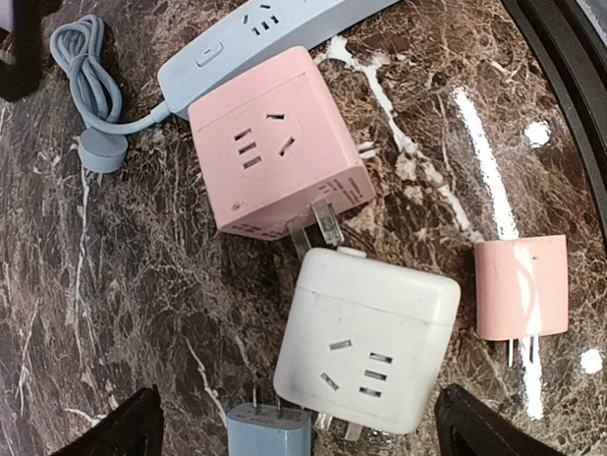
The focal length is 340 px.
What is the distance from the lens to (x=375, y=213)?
6.49 inches

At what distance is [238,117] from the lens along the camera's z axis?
0.411 ft

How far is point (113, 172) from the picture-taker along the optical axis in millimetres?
225

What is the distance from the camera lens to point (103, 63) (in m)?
0.25

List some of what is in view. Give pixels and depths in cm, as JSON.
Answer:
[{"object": "small pink plug", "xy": [521, 287], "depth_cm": 11.6}, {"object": "small blue plug", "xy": [268, 437], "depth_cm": 14.0}, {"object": "pink cube socket", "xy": [275, 152], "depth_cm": 11.9}, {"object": "white cube socket", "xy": [368, 349], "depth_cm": 10.4}]

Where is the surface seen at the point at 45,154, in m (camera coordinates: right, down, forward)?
(-0.258, -0.075, 0.264)

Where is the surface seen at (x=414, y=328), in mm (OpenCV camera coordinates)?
(36, 32, 101)

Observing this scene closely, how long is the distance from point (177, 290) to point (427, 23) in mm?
222

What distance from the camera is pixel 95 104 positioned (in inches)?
8.51

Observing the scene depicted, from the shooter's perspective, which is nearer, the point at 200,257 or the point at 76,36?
the point at 200,257

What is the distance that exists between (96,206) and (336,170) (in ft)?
0.68

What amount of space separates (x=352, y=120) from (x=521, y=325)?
13.0cm

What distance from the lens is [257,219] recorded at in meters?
0.13

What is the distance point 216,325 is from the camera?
0.603 ft

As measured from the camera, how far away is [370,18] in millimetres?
177

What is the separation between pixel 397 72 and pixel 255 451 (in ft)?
0.70

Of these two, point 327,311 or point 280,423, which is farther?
point 280,423
